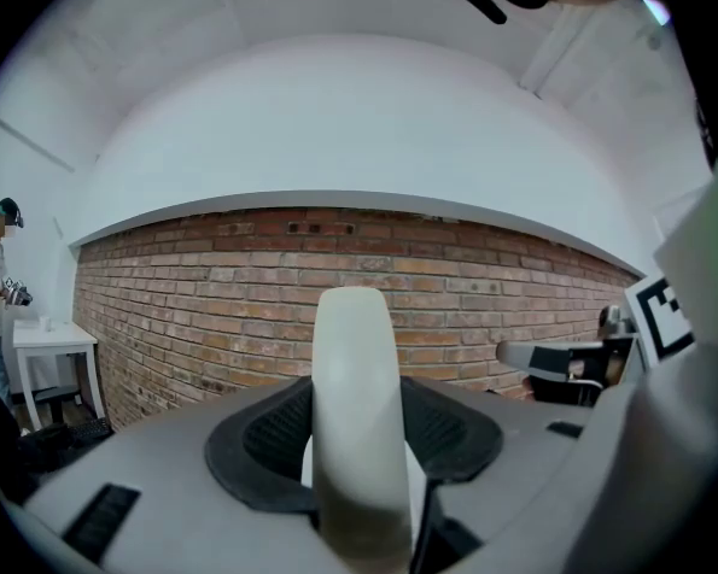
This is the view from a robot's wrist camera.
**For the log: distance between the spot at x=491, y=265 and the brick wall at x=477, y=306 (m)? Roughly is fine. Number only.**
0.17

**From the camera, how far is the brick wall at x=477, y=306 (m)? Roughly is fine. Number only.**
0.58

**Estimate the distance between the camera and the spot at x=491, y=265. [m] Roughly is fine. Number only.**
0.60

